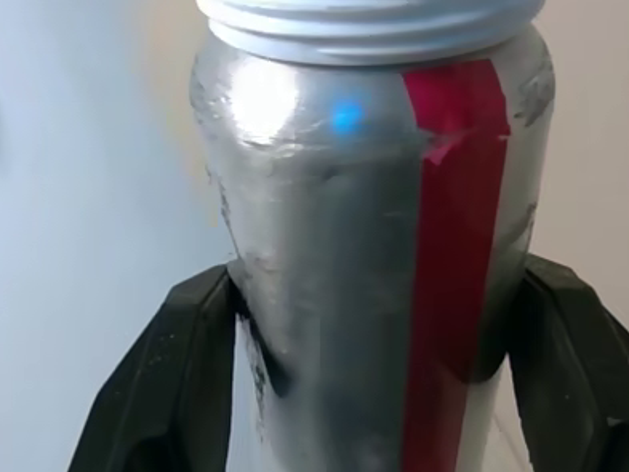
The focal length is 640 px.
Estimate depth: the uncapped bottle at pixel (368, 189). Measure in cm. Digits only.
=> 7.9
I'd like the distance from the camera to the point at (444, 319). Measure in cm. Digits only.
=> 9.4
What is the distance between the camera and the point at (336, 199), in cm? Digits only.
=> 8.0
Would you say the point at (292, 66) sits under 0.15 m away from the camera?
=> Yes
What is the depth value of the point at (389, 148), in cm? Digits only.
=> 7.6
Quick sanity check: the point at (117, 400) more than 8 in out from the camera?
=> No
